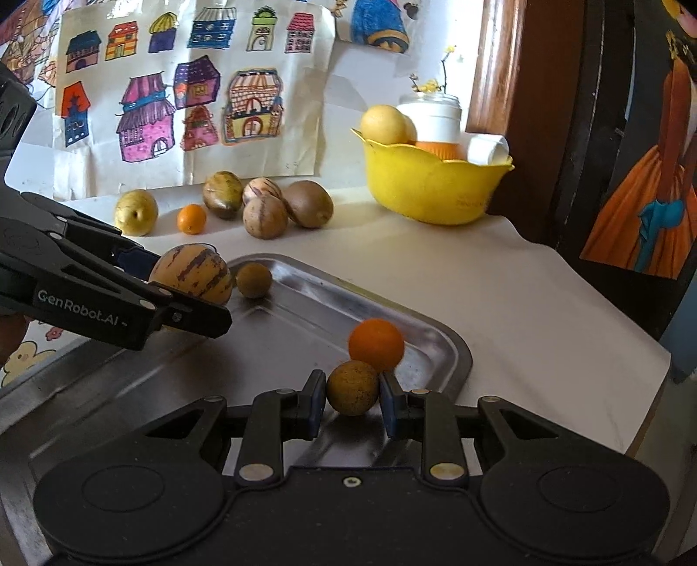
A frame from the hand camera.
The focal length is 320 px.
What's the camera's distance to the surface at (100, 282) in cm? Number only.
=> 9
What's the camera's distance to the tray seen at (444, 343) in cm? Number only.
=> 20
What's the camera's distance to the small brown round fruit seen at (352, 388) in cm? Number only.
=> 13
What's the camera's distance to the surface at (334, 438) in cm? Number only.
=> 15
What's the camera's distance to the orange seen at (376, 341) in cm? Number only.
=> 18
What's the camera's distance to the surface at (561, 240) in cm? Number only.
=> 58
